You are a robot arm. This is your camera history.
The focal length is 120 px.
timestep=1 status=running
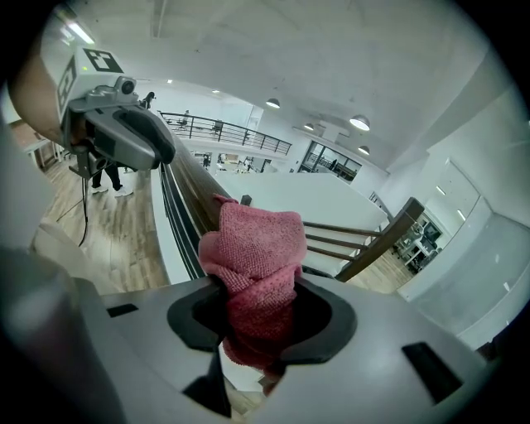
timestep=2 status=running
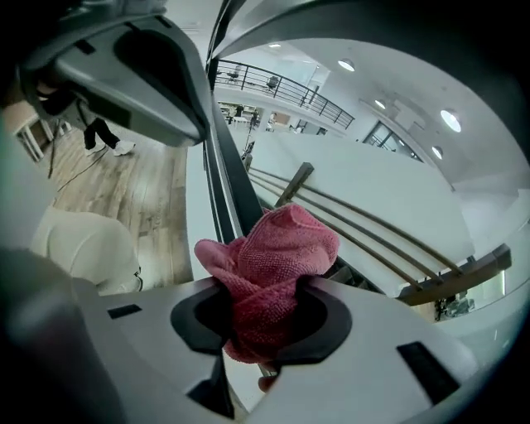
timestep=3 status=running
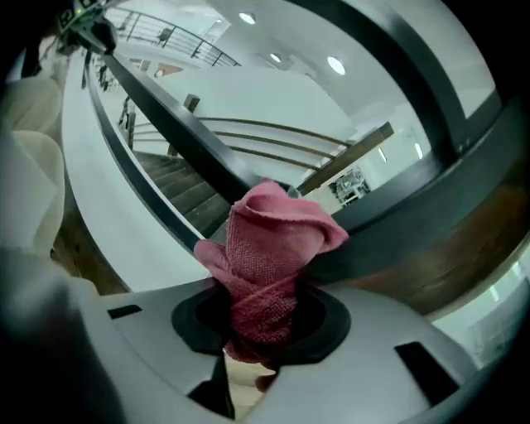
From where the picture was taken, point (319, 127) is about 1.27 m away.
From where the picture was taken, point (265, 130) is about 1.44 m away.
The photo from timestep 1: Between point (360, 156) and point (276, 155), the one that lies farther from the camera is point (276, 155).
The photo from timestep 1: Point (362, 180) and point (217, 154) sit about 7.61 m from each other.
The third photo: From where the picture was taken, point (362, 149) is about 1.11 m away.
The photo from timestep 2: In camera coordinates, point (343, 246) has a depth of 1.48 m.
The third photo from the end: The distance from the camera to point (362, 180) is 5.70 m.
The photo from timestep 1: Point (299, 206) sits 1.84 m from the camera.
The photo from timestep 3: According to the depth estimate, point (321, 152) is 1.36 m from the camera.
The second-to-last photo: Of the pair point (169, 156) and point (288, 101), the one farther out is point (288, 101).
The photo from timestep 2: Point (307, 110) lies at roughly 4.85 m from the camera.
